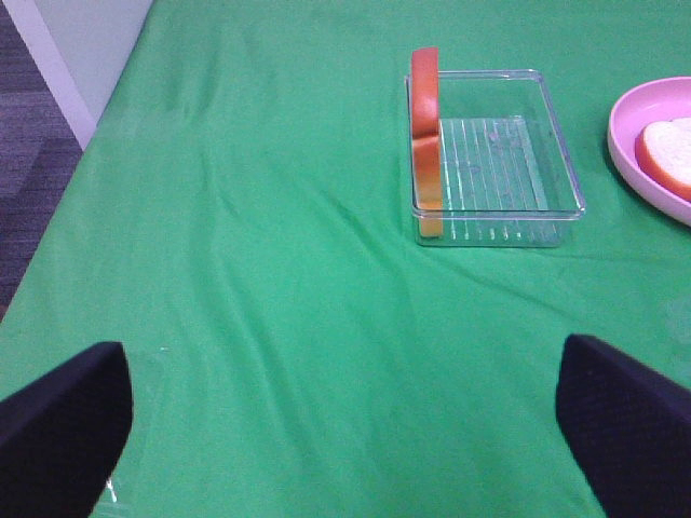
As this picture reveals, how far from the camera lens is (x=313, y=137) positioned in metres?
0.55

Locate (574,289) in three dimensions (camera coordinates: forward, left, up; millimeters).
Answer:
(424, -183, -43)

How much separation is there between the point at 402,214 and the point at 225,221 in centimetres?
16.0

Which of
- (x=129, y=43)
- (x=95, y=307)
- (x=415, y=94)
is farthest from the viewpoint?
(x=129, y=43)

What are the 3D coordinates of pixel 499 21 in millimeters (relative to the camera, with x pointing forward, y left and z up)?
(687, -199, 274)

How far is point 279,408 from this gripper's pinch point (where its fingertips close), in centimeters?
26.8

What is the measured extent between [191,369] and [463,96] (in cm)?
37.9

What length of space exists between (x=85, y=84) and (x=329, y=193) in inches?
11.08

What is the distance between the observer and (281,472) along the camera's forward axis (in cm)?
34.4

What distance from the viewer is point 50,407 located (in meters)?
0.09

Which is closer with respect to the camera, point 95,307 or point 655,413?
point 655,413

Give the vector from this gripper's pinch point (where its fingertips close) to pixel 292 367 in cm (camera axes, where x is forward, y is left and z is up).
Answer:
(26.8, 3.7, -6.5)

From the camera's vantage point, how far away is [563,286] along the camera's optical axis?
0.43 m

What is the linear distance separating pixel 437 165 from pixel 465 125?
6.90 inches

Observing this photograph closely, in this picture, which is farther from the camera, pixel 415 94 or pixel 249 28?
pixel 249 28

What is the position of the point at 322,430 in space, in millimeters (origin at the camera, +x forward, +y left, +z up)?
(359, 14, -131)

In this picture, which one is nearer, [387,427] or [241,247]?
[387,427]

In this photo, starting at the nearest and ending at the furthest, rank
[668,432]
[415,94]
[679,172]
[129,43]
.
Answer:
[668,432]
[415,94]
[679,172]
[129,43]

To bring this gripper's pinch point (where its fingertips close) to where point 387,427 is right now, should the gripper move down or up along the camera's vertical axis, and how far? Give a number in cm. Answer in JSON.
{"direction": "down", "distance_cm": 9.7}

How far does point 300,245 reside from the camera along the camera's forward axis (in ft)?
1.51

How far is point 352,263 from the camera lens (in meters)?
0.45

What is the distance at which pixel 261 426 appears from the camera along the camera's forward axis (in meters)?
0.36

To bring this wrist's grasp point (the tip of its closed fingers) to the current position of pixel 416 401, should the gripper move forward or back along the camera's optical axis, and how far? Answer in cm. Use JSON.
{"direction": "forward", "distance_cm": 24.9}

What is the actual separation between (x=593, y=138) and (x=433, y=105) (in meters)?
0.24

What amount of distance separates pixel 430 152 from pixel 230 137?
0.25m

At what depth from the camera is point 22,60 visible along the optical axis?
212.4 cm

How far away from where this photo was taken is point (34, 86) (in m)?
2.01
